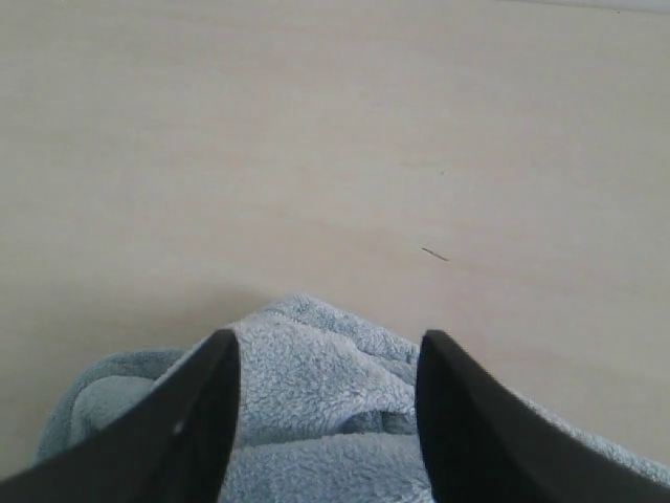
> Identify whichever of the surface at (58,46) and the surface at (246,180) lies farther from the camera.
A) the surface at (58,46)
B) the surface at (246,180)
A
> How far into the scene is the surface at (37,264), counting from the camera?
A) 0.603 meters
B) 0.346 meters
B
> What distance is the surface at (467,464) from the camera at?
A) 0.172 meters
B) 0.087 meters
B
> Find the distance between the surface at (402,67) and the camera.
A) 0.393 meters
B) 0.214 meters
C) 0.116 meters
D) 0.063 meters
A
